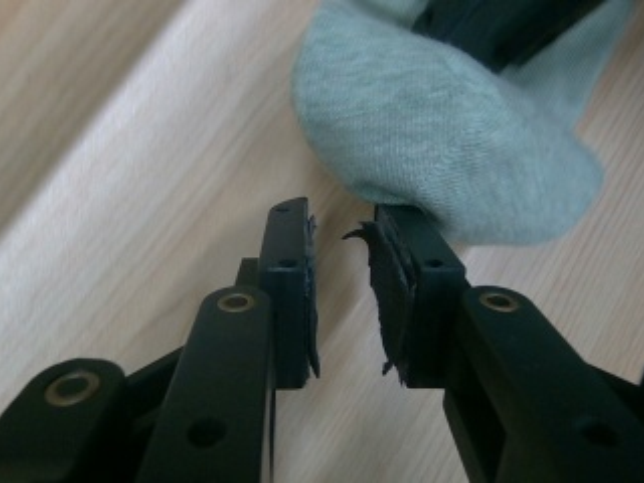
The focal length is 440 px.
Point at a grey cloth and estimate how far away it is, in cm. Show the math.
Location: (435, 137)
Edges: (305, 39), (570, 226)
Apparent size = √((570 - 305)² + (226 - 39)²) = 324 px
Actual size ≈ 6.6 cm
Depth = focal length · actual size / apparent size = 440 · 6.6 / 324 = 9.0 cm
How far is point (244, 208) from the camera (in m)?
0.12
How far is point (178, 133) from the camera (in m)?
0.12
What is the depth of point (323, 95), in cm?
8.9
